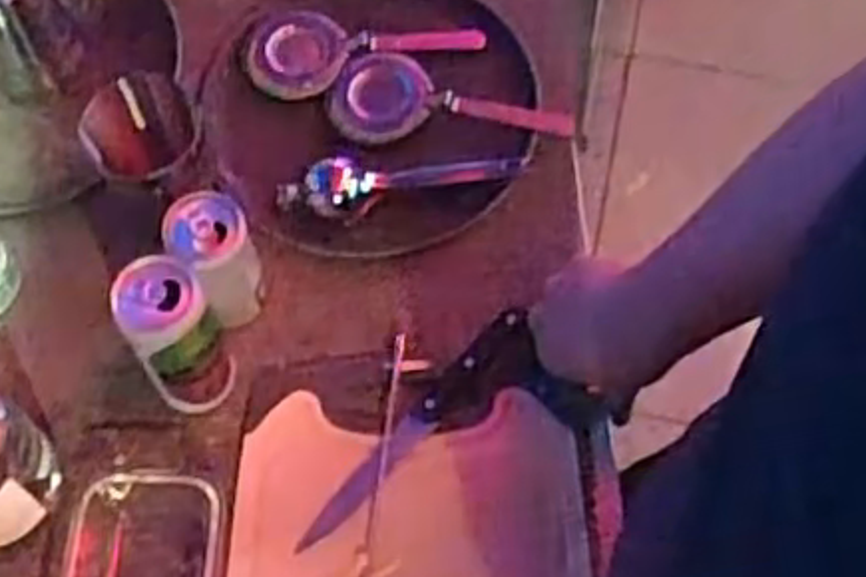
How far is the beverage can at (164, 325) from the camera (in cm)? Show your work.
Edges: (134, 259), (212, 410)
Real span ~ 11.6 cm
Apparent span = sqrt((212 - 134)**2 + (410 - 259)**2) = 170 px
Focal length ~ 1190 px
Depth = focal length * real span / apparent span = 1190 * 11.6 / 170 = 81.2 cm
